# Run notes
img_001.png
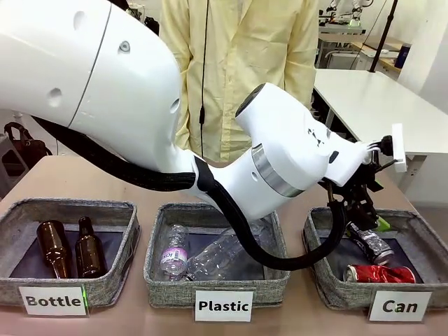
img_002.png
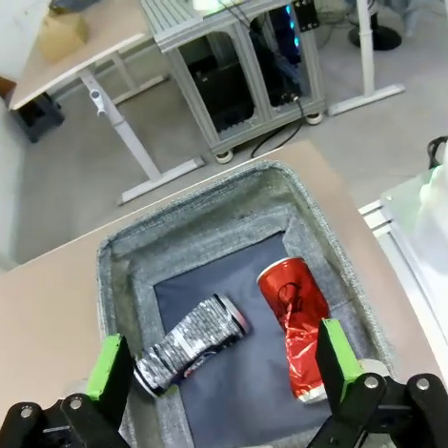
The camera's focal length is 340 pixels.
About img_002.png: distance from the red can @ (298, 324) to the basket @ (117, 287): 19.6 cm
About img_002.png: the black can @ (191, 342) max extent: 12.2 cm
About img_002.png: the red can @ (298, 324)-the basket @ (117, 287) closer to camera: the red can
